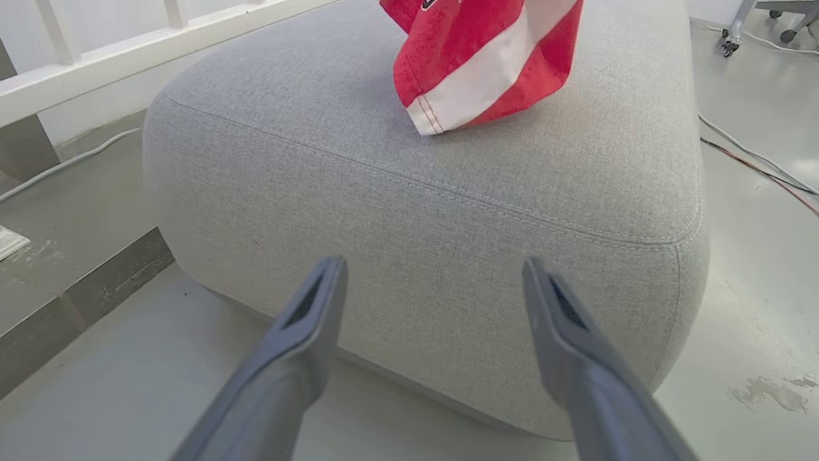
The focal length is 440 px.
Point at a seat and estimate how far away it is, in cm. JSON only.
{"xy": [473, 207], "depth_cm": 31.9}
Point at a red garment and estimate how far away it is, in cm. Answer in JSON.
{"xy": [492, 24], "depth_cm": 30.5}
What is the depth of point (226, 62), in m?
0.416
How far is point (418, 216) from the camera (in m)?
0.328
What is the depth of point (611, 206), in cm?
30.9
